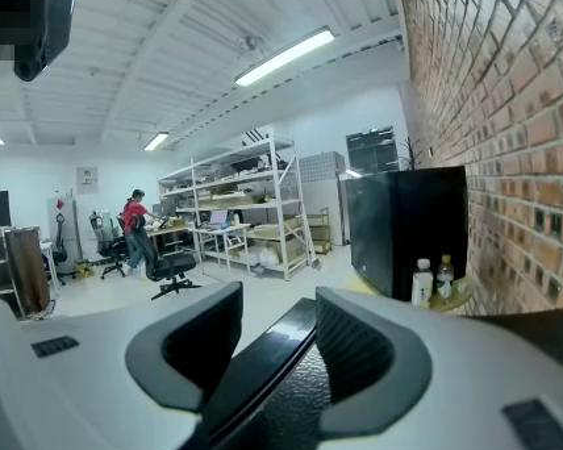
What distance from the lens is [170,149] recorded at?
4379 millimetres

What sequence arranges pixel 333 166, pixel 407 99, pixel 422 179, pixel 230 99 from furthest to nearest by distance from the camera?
pixel 333 166 → pixel 230 99 → pixel 407 99 → pixel 422 179

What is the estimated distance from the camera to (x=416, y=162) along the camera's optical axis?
98.85 inches

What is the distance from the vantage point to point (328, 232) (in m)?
3.700

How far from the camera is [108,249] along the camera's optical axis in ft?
10.189

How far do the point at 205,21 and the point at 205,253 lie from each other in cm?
367.1

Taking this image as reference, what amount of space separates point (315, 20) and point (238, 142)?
11.144 ft

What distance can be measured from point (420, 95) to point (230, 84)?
2656 mm

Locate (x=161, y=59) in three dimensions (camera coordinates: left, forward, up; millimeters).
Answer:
(1475, 1633, 1939)

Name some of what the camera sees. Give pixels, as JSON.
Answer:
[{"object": "fridge", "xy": [274, 391]}]

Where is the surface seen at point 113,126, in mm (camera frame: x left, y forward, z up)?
(3486, 2975, 1877)

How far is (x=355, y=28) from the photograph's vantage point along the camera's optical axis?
1504mm

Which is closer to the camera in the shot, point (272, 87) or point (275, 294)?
point (275, 294)

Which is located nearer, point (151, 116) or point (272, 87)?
point (272, 87)

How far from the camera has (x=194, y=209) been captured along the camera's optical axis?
3.648 metres

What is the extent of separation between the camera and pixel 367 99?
299.5 cm

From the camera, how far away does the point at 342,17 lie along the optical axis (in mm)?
1343

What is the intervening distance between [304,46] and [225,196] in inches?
90.82
